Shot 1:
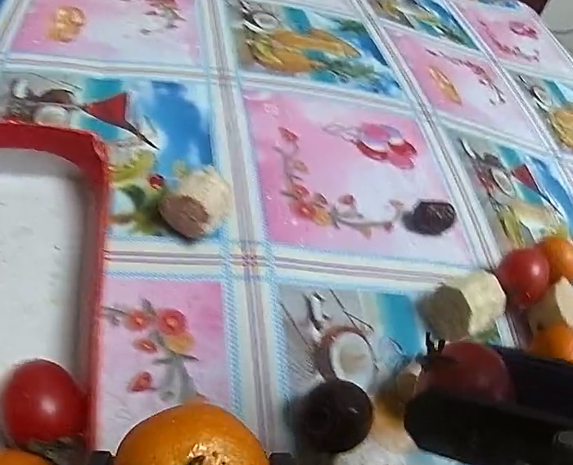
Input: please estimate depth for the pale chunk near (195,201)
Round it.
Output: approx. 0.21 metres
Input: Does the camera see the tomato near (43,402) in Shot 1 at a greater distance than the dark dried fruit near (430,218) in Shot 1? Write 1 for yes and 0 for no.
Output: 0
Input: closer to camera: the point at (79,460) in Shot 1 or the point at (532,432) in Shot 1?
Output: the point at (532,432) in Shot 1
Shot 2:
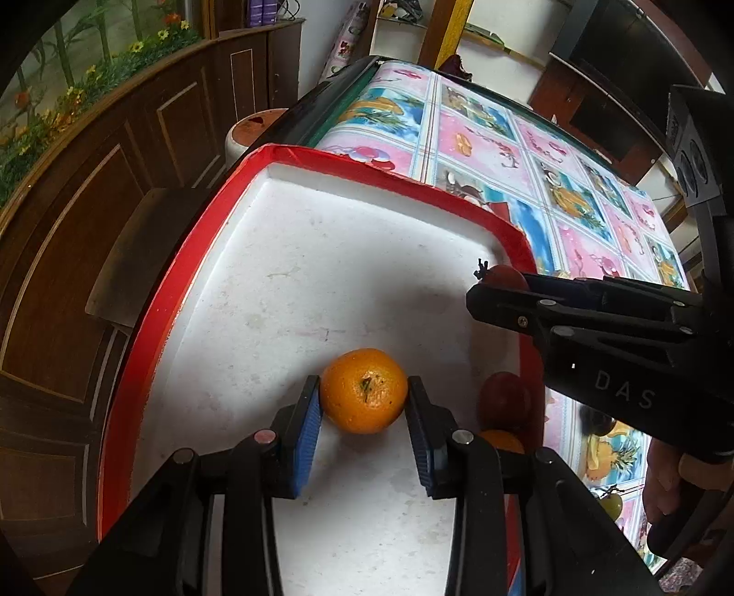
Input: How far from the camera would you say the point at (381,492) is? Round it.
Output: approx. 0.12 metres
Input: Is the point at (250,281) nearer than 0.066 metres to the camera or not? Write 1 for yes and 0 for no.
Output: 0
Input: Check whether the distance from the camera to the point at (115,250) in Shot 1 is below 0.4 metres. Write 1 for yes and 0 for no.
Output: 1
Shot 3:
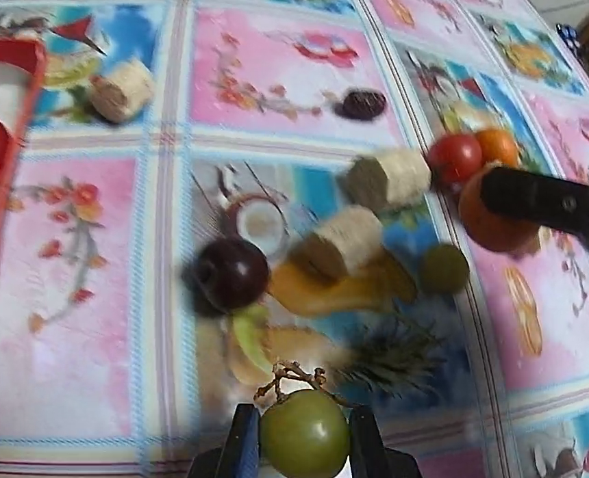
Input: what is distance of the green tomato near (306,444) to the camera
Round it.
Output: approx. 0.10 metres
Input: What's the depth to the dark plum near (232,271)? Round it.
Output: approx. 0.14 metres
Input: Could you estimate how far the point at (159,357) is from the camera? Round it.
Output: approx. 0.14 metres
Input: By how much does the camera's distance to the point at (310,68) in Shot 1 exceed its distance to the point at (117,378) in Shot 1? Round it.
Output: approx. 0.17 metres
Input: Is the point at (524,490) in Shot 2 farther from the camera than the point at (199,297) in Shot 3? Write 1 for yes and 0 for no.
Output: 0
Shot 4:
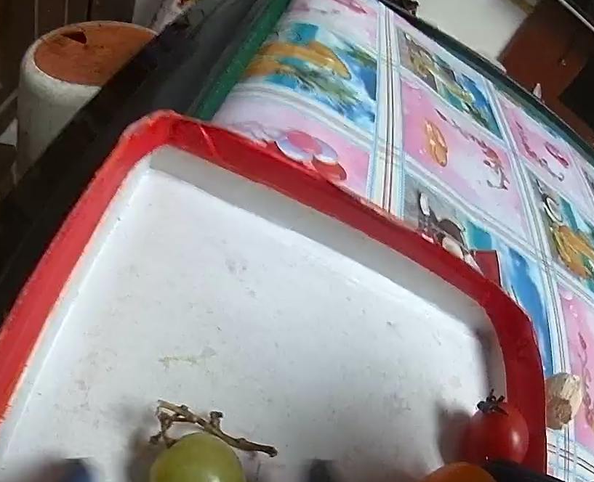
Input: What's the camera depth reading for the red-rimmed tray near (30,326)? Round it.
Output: approx. 0.10 metres
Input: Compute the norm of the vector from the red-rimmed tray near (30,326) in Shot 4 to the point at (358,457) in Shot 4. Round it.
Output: approx. 0.12 metres
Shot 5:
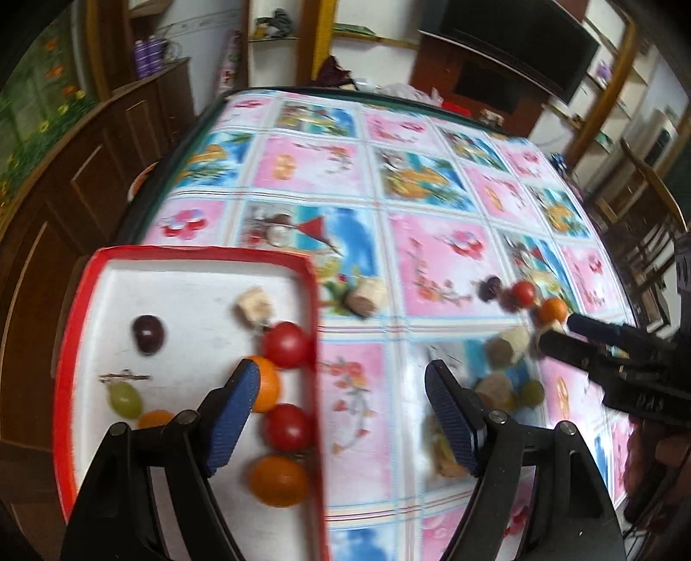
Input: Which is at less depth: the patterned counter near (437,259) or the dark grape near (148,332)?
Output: the dark grape
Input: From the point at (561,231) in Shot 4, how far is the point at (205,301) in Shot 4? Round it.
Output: approx. 0.34 metres
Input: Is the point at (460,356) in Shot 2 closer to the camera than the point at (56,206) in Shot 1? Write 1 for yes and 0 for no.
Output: 1
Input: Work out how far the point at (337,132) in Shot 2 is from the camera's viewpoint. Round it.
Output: approx. 0.23 metres
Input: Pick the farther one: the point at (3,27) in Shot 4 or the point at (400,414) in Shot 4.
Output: the point at (3,27) in Shot 4
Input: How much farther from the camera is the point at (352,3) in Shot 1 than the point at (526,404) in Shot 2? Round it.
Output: 0.33 metres
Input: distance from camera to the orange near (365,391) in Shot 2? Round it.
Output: approx. 0.10 metres
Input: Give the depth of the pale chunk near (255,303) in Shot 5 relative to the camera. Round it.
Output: approx. 0.17 metres
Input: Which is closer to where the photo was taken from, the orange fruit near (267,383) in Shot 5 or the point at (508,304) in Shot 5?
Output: the orange fruit near (267,383) in Shot 5
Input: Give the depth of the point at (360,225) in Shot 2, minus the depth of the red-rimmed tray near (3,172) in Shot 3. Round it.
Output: 0.05 metres
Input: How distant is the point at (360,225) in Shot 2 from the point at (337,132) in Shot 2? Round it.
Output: approx. 0.13 metres
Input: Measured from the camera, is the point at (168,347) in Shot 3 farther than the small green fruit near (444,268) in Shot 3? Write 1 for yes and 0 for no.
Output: 0
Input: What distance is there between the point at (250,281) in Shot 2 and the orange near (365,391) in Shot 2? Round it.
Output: approx. 0.09 metres
